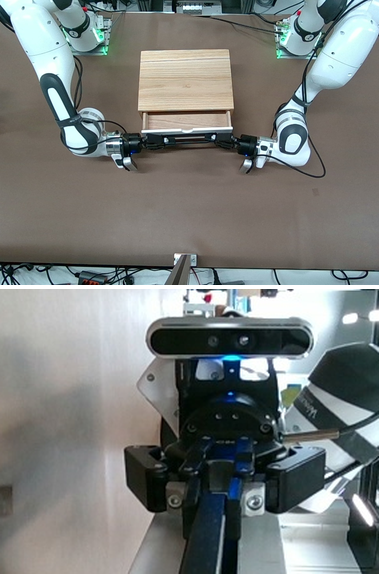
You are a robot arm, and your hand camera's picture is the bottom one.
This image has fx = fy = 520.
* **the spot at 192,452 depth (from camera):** 0.30 metres
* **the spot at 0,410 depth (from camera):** 0.38 metres
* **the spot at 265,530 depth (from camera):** 0.29 metres
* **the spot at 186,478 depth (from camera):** 0.29 metres
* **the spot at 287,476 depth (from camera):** 0.30 metres
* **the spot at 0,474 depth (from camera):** 0.38 metres
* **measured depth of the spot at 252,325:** 0.33 metres
